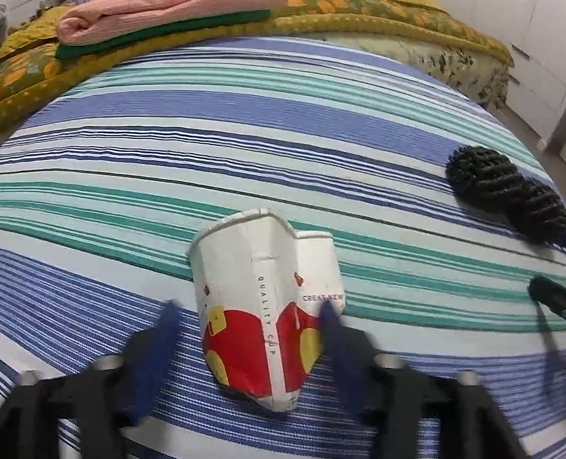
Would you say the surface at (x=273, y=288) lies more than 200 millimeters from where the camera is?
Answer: No
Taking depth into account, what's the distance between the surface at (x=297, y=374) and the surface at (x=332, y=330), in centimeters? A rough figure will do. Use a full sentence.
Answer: A straight line from the surface at (x=297, y=374) to the surface at (x=332, y=330) would be 2 centimeters long.
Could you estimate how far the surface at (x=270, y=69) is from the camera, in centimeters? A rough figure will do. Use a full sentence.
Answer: In this image, the depth of the surface at (x=270, y=69) is roughly 29 centimeters.
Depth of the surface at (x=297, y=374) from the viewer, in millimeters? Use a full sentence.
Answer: In this image, the depth of the surface at (x=297, y=374) is roughly 100 millimeters.
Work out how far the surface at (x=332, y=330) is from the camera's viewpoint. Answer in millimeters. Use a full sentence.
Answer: The surface at (x=332, y=330) sits 101 millimeters from the camera.
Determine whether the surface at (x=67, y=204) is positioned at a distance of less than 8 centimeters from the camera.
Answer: No
